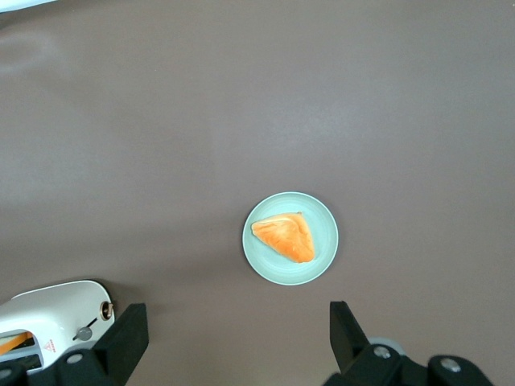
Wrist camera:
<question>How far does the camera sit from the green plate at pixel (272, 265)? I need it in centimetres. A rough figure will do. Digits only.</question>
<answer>67</answer>
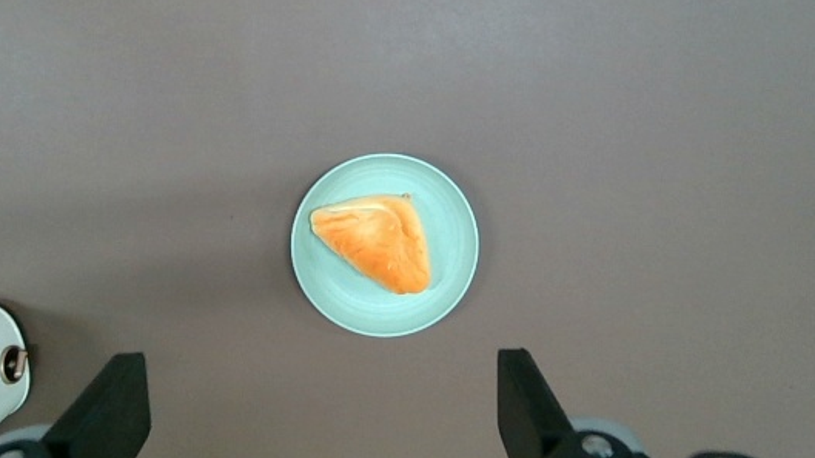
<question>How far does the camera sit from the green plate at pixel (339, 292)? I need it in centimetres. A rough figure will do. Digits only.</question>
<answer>65</answer>
